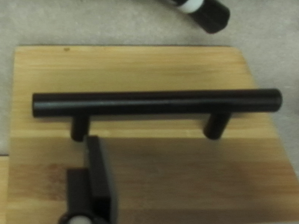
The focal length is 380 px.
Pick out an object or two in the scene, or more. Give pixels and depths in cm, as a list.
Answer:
- black bar handle (161, 101): 20.3 cm

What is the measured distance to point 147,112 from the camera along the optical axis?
0.205 meters

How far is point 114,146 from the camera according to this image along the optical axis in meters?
0.214

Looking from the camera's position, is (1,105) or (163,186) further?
(1,105)

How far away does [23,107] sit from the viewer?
0.219 m

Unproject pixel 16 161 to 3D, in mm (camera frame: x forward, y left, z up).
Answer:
(195, 69, -25)

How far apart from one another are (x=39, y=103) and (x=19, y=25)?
8.7 cm

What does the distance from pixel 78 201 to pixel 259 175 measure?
0.128 metres

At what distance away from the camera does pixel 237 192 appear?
21.2cm

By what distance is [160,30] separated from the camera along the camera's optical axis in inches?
10.82

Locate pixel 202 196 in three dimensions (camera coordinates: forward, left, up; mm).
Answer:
(206, -26, -43)

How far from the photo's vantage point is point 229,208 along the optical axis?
0.205 m

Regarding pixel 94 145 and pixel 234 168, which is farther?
pixel 234 168

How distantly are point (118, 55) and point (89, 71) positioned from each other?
0.027m

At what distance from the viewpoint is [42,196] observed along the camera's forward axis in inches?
7.34

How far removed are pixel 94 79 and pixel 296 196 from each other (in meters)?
0.130

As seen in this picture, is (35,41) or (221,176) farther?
(35,41)

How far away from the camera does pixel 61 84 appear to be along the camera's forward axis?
23.7 centimetres
